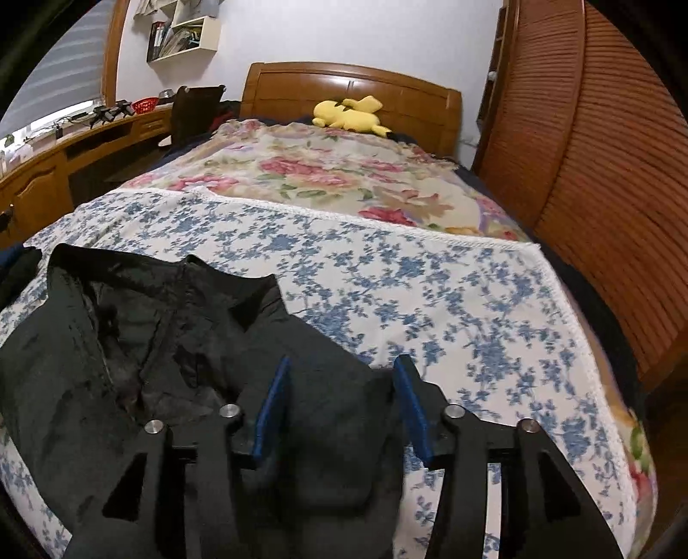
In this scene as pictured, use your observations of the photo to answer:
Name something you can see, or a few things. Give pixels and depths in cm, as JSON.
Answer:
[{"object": "black jacket", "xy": [142, 336], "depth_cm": 20.4}]

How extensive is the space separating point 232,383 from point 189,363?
51 millimetres

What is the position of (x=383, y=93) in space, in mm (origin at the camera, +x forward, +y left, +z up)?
(1257, -246, 1195)

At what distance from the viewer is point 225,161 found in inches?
29.13

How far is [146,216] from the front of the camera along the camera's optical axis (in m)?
0.412

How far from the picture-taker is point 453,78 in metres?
1.179

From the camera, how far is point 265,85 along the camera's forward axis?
4.162 feet

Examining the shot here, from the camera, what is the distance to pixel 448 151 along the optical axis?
4.657ft

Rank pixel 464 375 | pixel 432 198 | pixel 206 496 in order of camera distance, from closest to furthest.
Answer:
1. pixel 206 496
2. pixel 464 375
3. pixel 432 198

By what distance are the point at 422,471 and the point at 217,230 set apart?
43.6 centimetres

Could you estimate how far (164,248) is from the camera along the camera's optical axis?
346 millimetres

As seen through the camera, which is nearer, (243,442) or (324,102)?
(243,442)

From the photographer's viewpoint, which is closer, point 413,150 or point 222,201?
point 222,201

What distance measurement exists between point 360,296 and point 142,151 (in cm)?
165.3

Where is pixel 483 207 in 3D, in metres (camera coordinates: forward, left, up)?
(0.579, -0.352, 0.215)

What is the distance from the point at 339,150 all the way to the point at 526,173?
2.623 feet

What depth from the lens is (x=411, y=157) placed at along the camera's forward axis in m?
1.141

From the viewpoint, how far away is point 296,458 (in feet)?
0.444
